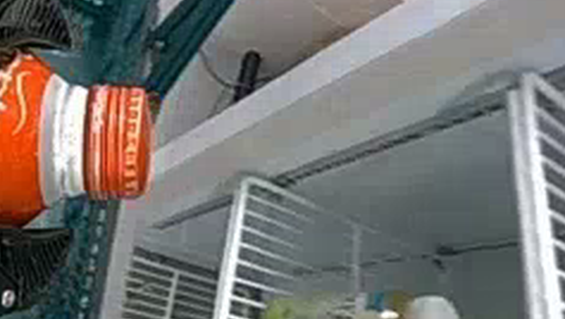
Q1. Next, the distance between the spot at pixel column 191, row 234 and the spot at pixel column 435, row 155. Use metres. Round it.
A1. Best guess: 0.42 m.

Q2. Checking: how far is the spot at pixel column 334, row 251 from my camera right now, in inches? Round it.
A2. Looks like 28 in.

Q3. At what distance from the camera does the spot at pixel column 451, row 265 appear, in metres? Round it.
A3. It's roughly 0.69 m from the lens.

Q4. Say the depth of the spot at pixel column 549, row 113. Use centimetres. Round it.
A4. I'd say 37 cm.

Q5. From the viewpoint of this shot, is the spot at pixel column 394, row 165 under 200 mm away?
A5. No

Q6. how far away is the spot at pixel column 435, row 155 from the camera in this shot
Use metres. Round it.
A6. I'd say 0.46 m.

